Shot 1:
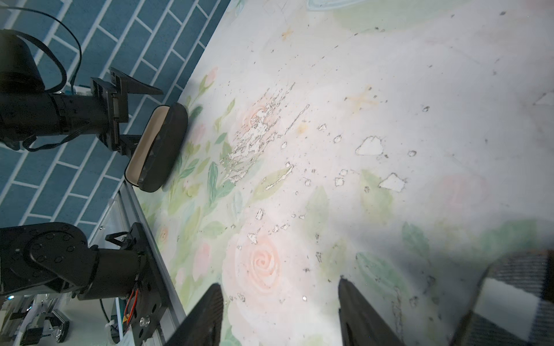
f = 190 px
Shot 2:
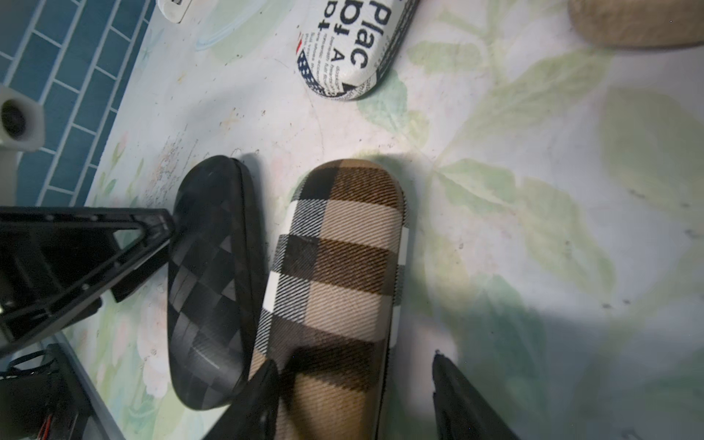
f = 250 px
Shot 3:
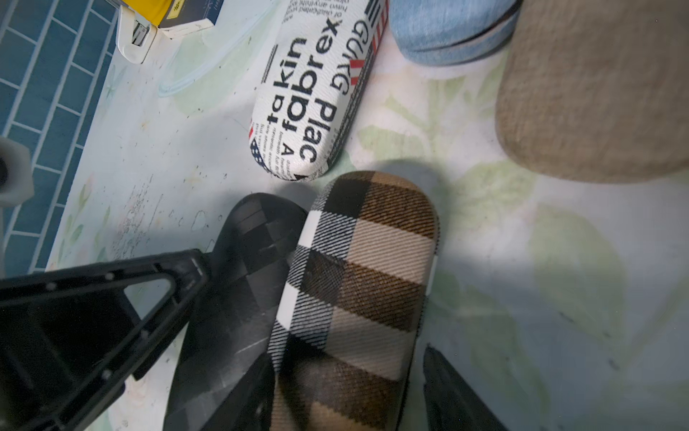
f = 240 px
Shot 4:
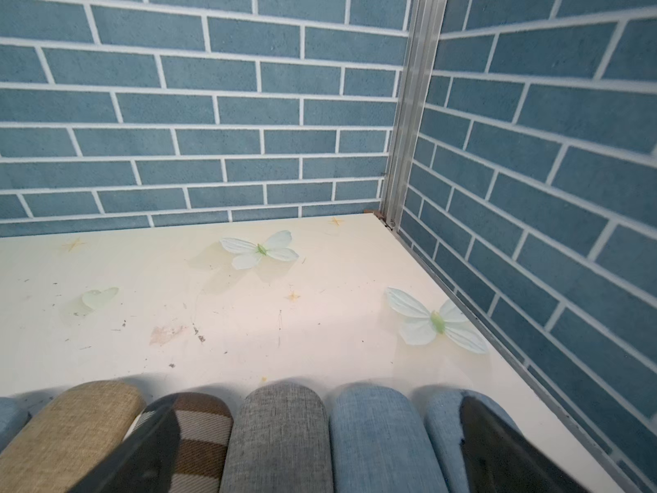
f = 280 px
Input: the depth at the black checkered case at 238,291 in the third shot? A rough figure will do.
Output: 0.12 m
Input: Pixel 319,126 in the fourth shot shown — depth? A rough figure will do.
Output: 0.44 m
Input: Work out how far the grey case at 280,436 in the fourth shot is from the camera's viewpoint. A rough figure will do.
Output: 0.17 m
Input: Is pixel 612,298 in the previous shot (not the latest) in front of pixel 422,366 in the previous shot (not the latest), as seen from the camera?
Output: Yep
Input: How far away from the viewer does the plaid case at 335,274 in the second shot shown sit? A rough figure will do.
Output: 0.10 m
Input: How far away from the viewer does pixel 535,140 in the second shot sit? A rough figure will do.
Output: 0.11 m
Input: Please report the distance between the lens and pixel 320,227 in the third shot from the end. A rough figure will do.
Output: 0.11 m
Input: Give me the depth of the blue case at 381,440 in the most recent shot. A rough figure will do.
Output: 0.17 m
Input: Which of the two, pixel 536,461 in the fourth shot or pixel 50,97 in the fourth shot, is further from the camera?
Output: Pixel 50,97 in the fourth shot
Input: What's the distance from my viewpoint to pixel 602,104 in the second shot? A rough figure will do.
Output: 0.10 m
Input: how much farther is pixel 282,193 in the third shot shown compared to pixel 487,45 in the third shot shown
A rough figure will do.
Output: 0.06 m
